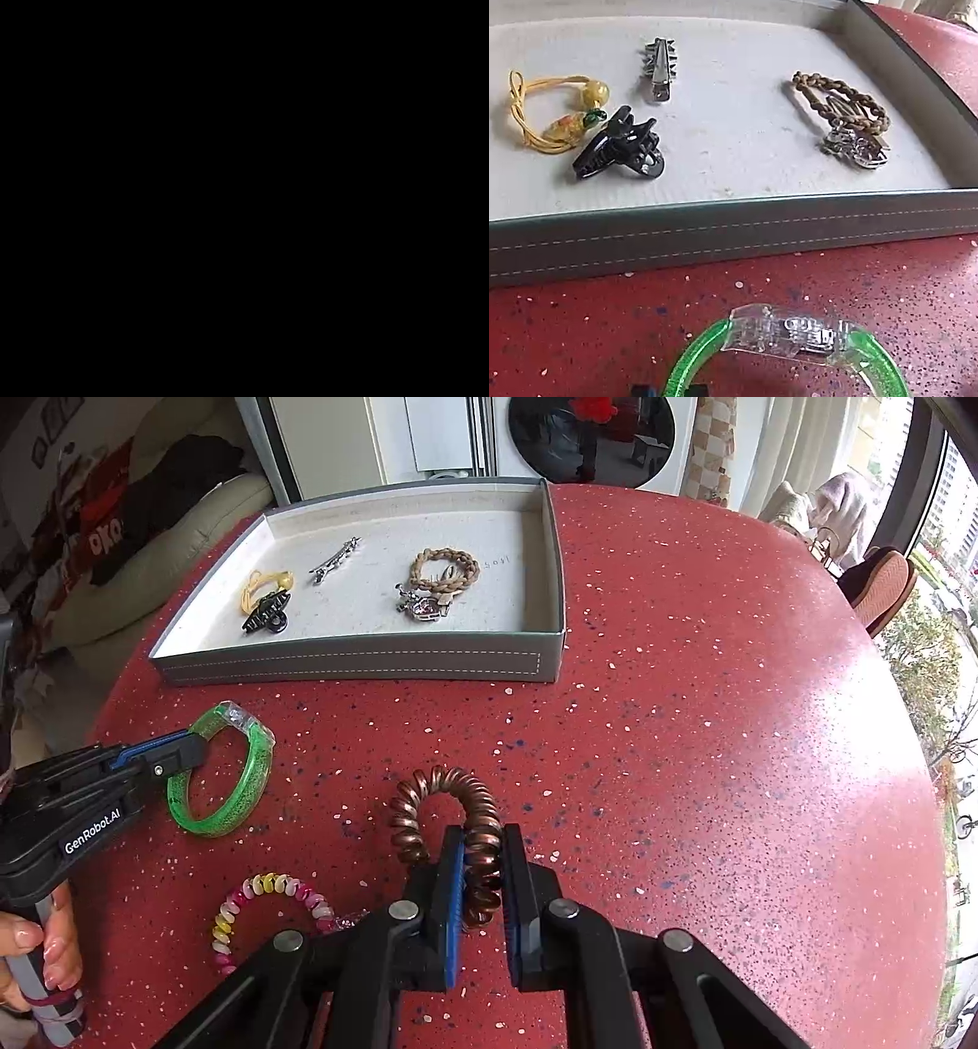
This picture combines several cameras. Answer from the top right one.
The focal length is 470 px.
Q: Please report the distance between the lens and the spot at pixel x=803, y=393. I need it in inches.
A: 5.7 in
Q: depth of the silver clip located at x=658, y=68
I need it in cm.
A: 23.6 cm
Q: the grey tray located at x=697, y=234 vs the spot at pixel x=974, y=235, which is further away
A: the spot at pixel x=974, y=235
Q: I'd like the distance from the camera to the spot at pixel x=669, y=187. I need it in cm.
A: 19.1 cm
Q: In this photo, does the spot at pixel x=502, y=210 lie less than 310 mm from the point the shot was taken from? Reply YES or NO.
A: YES
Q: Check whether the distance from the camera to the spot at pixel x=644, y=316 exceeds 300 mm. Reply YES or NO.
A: NO
